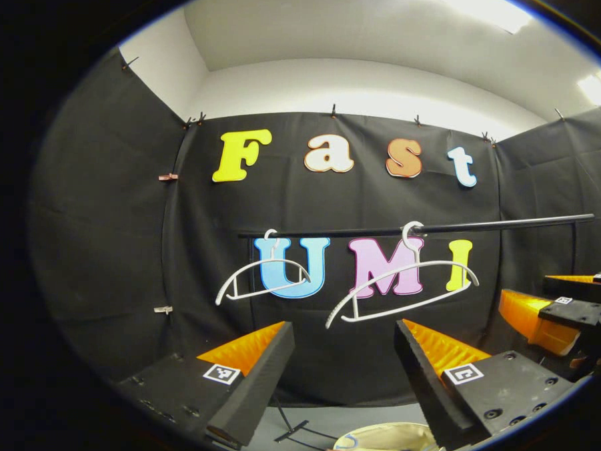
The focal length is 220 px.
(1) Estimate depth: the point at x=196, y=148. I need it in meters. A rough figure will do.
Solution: 1.01 meters.
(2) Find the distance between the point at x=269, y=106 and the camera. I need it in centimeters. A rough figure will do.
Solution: 112 centimeters.
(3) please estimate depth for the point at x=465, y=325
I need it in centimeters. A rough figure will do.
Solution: 72 centimeters.
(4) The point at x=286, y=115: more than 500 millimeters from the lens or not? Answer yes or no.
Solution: Yes.
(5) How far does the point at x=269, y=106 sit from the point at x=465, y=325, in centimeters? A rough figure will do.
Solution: 179 centimeters.
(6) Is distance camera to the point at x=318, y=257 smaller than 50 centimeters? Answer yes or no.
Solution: No.
